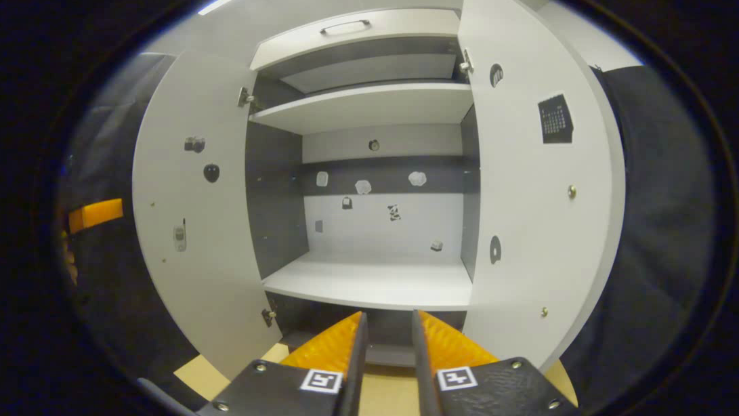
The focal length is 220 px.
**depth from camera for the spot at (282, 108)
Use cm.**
38.8 centimeters

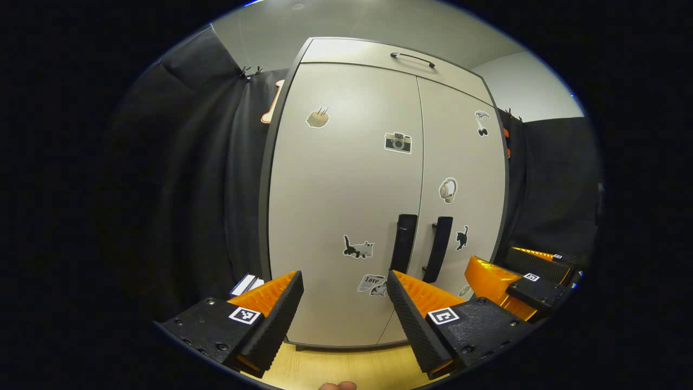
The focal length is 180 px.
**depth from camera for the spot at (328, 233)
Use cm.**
26.4 centimeters

